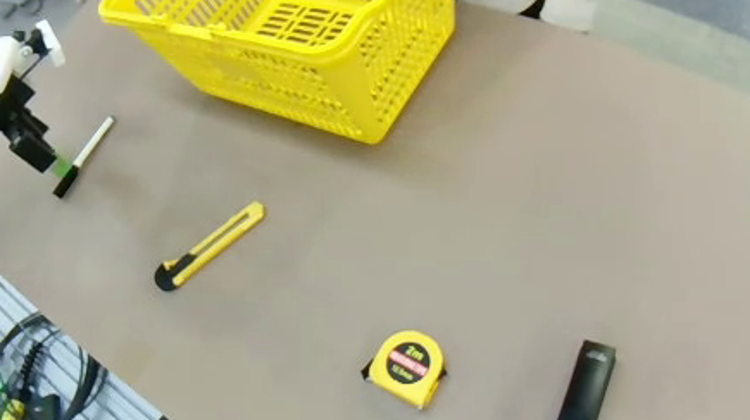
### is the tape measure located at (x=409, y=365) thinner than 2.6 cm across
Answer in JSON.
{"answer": false}

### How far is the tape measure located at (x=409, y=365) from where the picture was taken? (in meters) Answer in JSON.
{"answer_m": 0.53}

